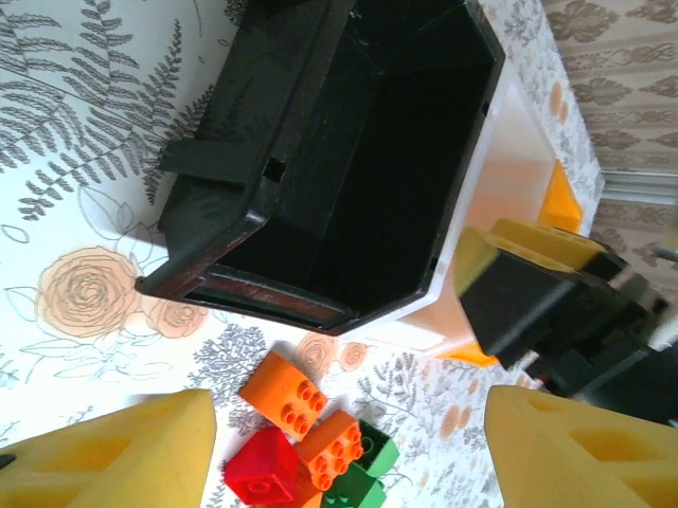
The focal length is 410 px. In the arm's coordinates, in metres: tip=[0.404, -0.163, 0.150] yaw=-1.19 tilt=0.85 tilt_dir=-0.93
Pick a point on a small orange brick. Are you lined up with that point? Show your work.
Small orange brick: pixel (279, 391)
Where the gripper would land if lowered straight down: (160, 302)
Offset right in the picture: about 0.066 m
Offset up in the picture: about -0.079 m
Picture right, in the arm's axes = (cos(yaw), sin(yaw)) = (cos(-1.19), sin(-1.19)) = (0.372, -0.928)
Picture up, in the arm's axes = (-sin(yaw), cos(yaw)) = (0.928, 0.372)
Move = offset right * picture right + offset up * picture up = 0.066 * (0.372, -0.928) + (-0.079) * (0.928, 0.372) = (-0.049, -0.091) m
New position = tip + move = (0.404, -0.163) + (-0.049, -0.091) = (0.355, -0.254) m
Distance to move = sqrt((-0.049)^2 + (-0.091)^2) = 0.103 m
Lined up (within 0.02 m)? 0.103 >= 0.02, so no
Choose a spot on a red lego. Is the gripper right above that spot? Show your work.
Red lego: pixel (262, 473)
Where the gripper would land if lowered straight down: (160, 302)
Offset right in the picture: about 0.046 m
Offset up in the picture: about -0.121 m
Picture right, in the arm's axes = (cos(yaw), sin(yaw)) = (cos(-1.19), sin(-1.19)) = (0.372, -0.928)
Picture up, in the arm's axes = (-sin(yaw), cos(yaw)) = (0.928, 0.372)
Move = offset right * picture right + offset up * picture up = 0.046 * (0.372, -0.928) + (-0.121) * (0.928, 0.372) = (-0.095, -0.088) m
New position = tip + move = (0.404, -0.163) + (-0.095, -0.088) = (0.309, -0.251) m
Distance to move = sqrt((-0.095)^2 + (-0.088)^2) = 0.129 m
Lined up (within 0.02 m)? 0.129 >= 0.02, so no
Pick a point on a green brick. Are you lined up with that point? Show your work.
Green brick: pixel (379, 455)
Where the gripper would land if lowered straight down: (160, 302)
Offset right in the picture: about 0.144 m
Offset up in the picture: about -0.168 m
Picture right, in the arm's axes = (cos(yaw), sin(yaw)) = (cos(-1.19), sin(-1.19)) = (0.372, -0.928)
Picture up, in the arm's axes = (-sin(yaw), cos(yaw)) = (0.928, 0.372)
Move = offset right * picture right + offset up * picture up = 0.144 * (0.372, -0.928) + (-0.168) * (0.928, 0.372) = (-0.102, -0.196) m
New position = tip + move = (0.404, -0.163) + (-0.102, -0.196) = (0.302, -0.359) m
Distance to move = sqrt((-0.102)^2 + (-0.196)^2) = 0.221 m
Lined up (within 0.02 m)? 0.221 >= 0.02, so no
